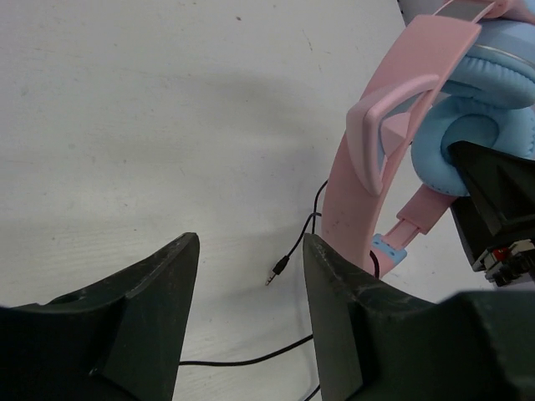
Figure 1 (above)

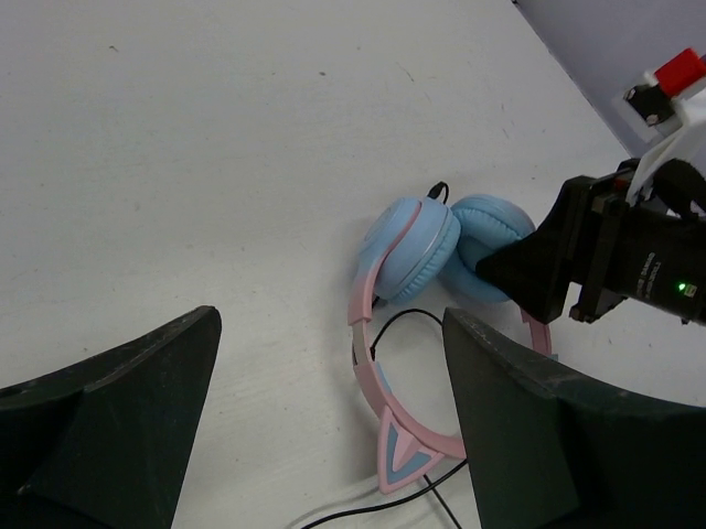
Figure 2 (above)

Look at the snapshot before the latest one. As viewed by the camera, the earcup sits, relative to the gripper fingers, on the right.
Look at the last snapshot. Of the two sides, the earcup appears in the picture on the right.
